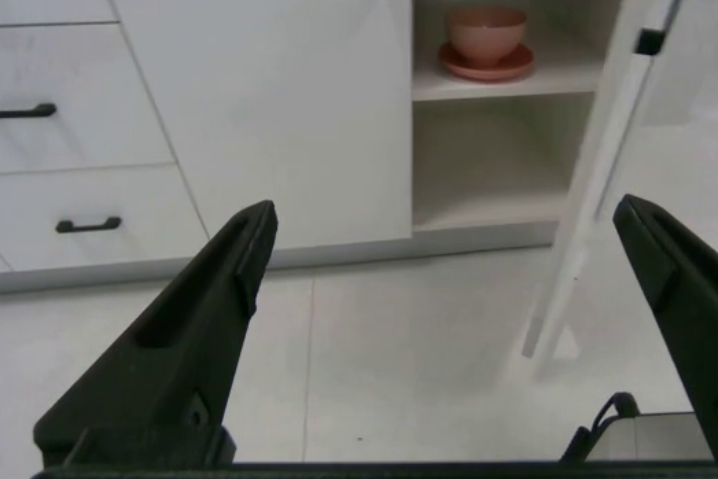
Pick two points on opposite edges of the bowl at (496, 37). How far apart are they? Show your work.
True size ≈ 12.3 cm
Endpoints: (449, 37), (522, 37)
Apparent size = 522 - 449 = 73 px
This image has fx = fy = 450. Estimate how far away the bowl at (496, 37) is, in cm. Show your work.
Depth = focal length × true size / apparent size = 450 × 12.3 / 73 = 75.8 cm
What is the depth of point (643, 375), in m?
0.799
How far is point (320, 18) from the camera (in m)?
0.617
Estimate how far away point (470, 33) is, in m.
0.737
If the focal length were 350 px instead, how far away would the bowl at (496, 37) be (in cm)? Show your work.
Depth = focal length × true size / apparent size = 350 × 12.3 / 73 = 59.0 cm
